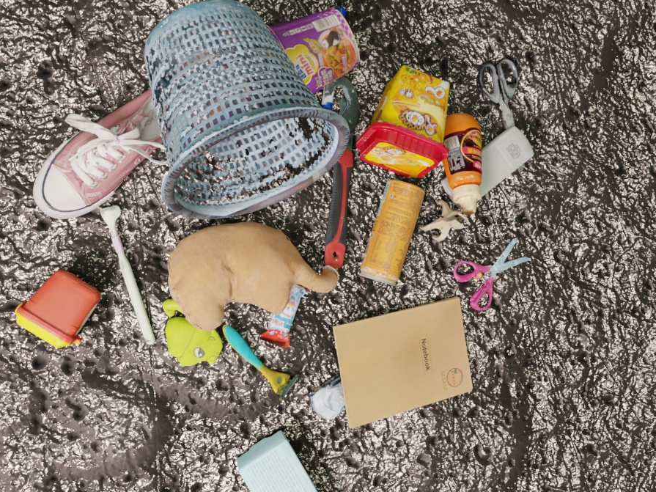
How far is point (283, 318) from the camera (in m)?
0.927
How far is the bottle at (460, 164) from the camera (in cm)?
97.4
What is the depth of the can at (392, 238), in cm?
96.7
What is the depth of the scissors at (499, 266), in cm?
103.9
